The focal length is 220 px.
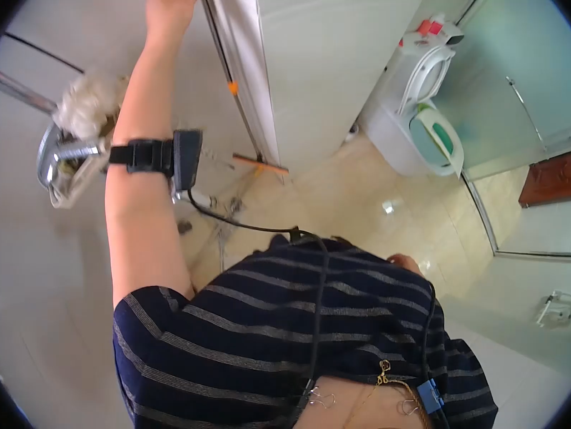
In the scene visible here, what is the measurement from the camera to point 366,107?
1.13 meters

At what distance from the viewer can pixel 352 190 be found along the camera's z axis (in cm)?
132.4

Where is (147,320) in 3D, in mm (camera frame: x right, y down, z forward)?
(-107, 83, 131)

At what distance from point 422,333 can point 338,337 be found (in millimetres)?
107

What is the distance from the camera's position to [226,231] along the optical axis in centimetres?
142.8

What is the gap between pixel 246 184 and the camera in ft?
4.52

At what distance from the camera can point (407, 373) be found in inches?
5.16

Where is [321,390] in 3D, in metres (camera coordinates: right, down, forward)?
(0.026, 0.132, 0.123)

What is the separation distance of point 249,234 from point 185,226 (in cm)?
43.6

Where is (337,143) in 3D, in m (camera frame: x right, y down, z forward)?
(0.337, -0.457, 1.334)

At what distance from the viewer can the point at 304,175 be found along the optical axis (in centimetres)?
137.8

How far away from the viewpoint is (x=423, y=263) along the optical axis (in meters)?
1.38

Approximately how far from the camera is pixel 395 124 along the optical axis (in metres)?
1.04

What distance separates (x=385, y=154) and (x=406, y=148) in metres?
0.23

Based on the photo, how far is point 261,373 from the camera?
13.2 cm
